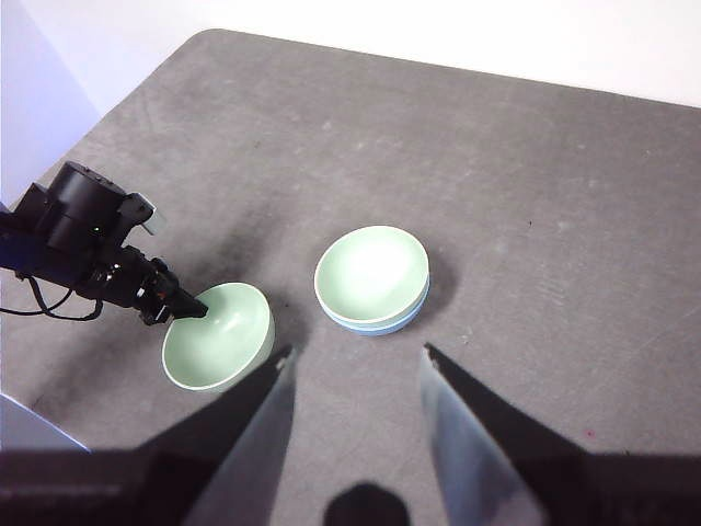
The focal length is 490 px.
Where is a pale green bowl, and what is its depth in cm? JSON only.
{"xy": [210, 351], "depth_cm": 59.4}
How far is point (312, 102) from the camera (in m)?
0.861
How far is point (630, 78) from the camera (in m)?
0.733
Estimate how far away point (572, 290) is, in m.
0.583
